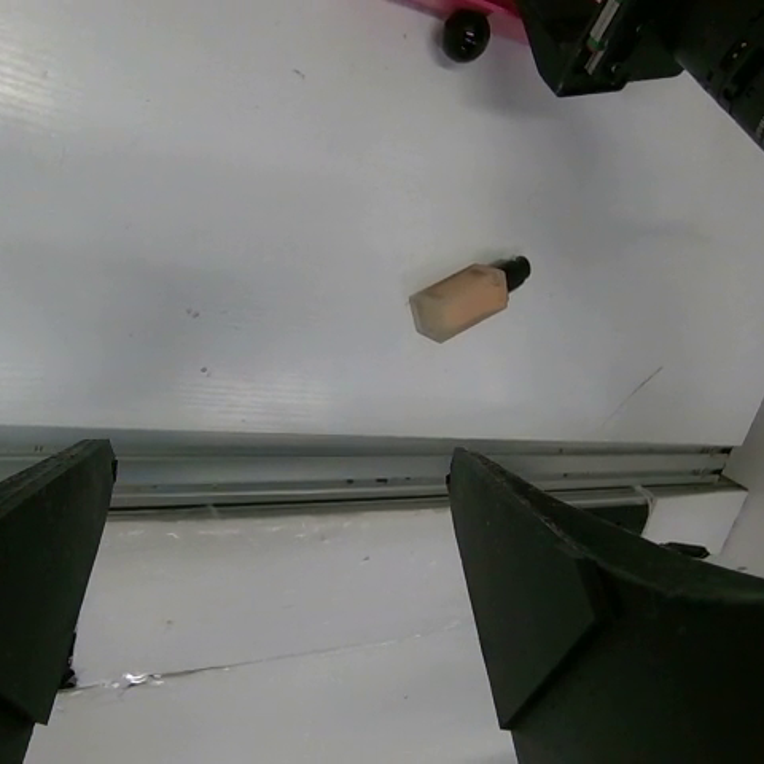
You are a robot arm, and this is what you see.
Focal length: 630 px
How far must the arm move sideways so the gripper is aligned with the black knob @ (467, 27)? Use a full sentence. Relative to the jaws, the side-to-side position of the black knob @ (467, 27) is 4 in to the right.
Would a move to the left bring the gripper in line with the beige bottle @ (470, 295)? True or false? false
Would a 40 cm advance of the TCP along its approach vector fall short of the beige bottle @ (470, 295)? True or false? false
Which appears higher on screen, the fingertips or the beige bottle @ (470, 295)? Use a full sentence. In the photo, the beige bottle @ (470, 295) appears higher than the fingertips.
